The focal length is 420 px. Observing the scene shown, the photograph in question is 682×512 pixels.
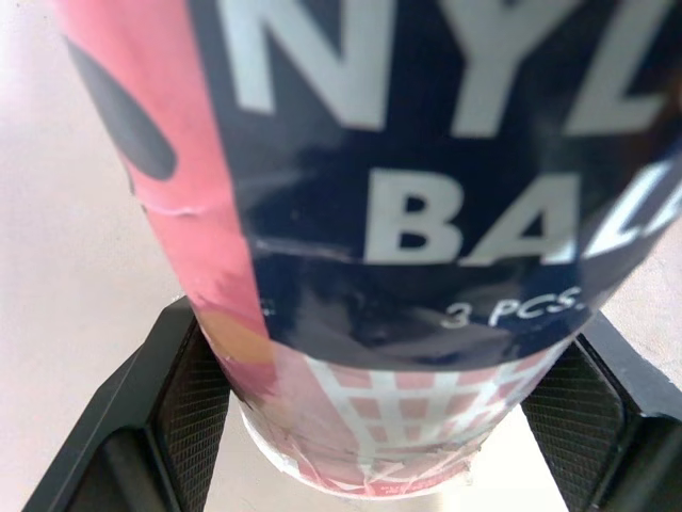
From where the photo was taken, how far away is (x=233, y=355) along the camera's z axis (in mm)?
60

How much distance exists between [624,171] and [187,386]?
0.064 meters

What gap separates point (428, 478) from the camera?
3.03 inches

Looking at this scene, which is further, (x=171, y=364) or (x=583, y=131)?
(x=171, y=364)

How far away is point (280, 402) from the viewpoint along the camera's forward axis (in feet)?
0.204

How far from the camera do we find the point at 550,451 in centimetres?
7.4

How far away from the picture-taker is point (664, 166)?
0.144ft

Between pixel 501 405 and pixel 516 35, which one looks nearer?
pixel 516 35

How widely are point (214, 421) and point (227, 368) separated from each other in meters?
0.016

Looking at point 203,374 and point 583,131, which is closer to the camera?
point 583,131

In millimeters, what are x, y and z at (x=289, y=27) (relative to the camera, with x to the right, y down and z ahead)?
(-4, -19, 35)

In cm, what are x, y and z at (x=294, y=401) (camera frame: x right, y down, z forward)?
(-0.7, 2.1, 6.1)

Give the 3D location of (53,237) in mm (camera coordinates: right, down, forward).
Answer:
(-91, -6, 131)

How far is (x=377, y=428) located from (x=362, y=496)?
29 millimetres

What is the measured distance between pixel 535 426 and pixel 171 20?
85mm

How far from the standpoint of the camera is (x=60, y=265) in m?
0.129

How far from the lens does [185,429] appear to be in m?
0.064

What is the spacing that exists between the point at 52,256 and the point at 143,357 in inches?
3.58

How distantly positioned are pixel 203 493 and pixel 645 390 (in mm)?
70

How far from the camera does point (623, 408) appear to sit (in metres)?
0.057

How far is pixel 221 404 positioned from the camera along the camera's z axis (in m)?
0.078
